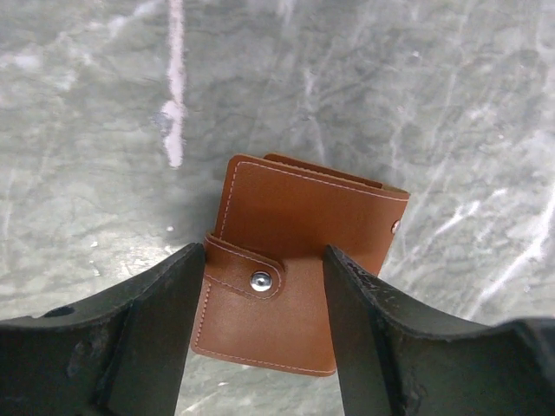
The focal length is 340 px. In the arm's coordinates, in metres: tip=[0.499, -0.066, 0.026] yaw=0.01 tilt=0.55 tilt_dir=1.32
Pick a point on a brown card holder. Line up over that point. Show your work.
Brown card holder: pixel (286, 207)
Spot straight below the gripper: (279, 253)
Offset right in the image ≈ 0.003 m
Offset up in the image ≈ 0.023 m
Image right, in the arm's axes = (cos(yaw), sin(yaw)) = (cos(0.01), sin(0.01)) = (1.000, 0.010)
Image up, in the arm's axes = (-sin(yaw), cos(yaw)) = (-0.010, 1.000)
Move = offset right × image right + offset up × image up = 0.003 × (1.000, 0.010) + 0.023 × (-0.010, 1.000) = (0.003, 0.023) m
Goal = tip + move = (0.499, -0.066) + (0.003, 0.023) = (0.502, -0.043) m
Length of the move = √(0.003² + 0.023²) = 0.023 m
Lined up before moving (within 0.02 m)? 0.023 ≥ 0.02, so no
